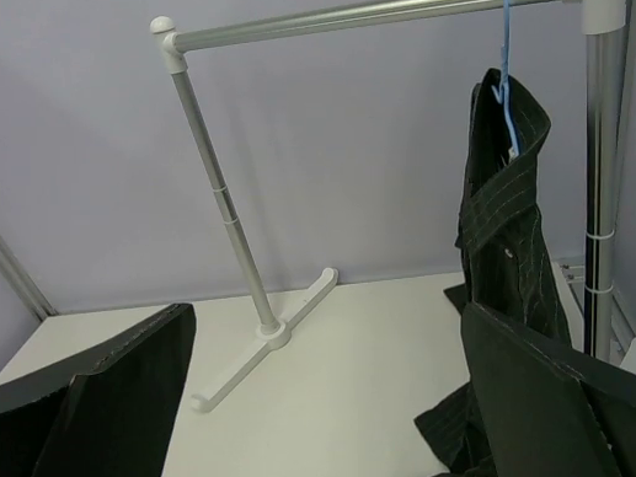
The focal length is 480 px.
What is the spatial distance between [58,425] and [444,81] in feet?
2.456

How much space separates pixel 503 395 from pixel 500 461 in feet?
0.058

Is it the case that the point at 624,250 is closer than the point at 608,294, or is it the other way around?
the point at 608,294

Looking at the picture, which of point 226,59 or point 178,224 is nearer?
point 226,59

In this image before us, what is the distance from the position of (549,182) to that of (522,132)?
1.599 feet

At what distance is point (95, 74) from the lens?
2.632ft

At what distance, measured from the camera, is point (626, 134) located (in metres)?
0.704

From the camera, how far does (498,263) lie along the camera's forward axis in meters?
0.357

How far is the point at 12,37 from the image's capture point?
78.6 cm

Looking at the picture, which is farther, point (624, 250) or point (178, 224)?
point (178, 224)

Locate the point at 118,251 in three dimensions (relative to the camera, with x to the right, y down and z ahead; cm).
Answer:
(-41.5, 2.7, 101.2)

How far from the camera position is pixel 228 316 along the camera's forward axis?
0.955 meters

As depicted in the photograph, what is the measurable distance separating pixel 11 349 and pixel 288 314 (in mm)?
652

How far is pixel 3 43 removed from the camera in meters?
0.793

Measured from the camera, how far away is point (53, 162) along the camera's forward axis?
90.9cm

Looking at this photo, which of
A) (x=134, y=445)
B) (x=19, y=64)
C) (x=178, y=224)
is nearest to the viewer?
(x=134, y=445)

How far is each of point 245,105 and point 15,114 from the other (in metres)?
0.420

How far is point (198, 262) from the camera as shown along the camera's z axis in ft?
3.285

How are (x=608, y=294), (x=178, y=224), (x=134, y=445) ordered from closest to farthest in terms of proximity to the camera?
(x=134, y=445)
(x=608, y=294)
(x=178, y=224)

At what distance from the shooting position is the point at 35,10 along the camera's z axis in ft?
2.484

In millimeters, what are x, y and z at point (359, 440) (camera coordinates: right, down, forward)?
(57, 277, 650)

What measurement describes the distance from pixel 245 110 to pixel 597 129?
1.878ft

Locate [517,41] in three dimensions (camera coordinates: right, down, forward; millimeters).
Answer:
(288, -285, 689)
